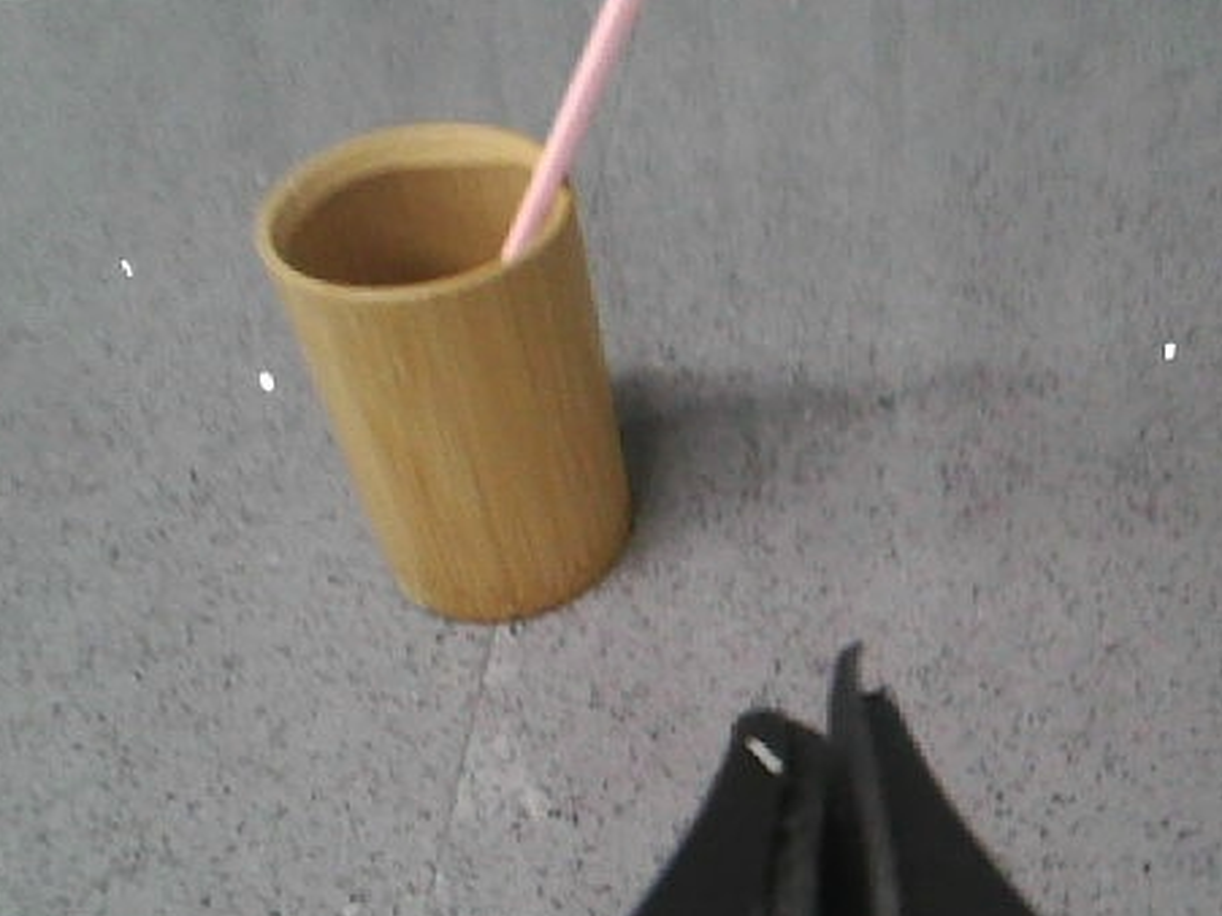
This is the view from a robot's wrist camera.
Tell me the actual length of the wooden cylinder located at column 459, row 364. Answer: Approx. 14.9 centimeters.
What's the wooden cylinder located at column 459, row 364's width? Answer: Approx. 7.7 centimeters.
